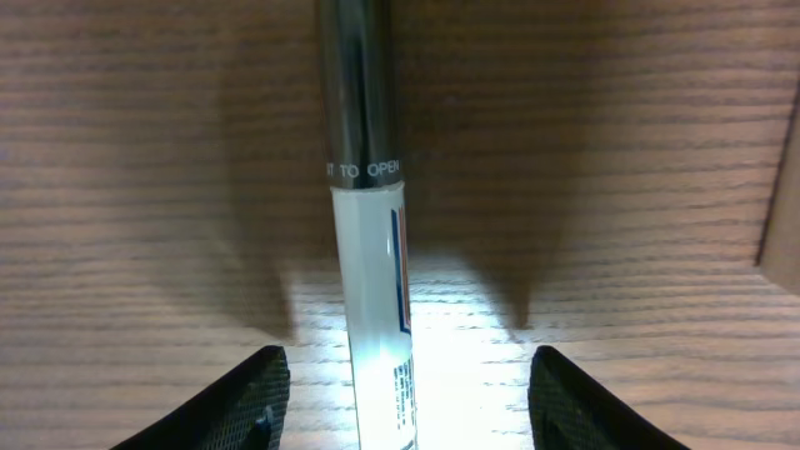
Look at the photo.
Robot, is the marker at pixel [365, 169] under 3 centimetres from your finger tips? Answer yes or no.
No
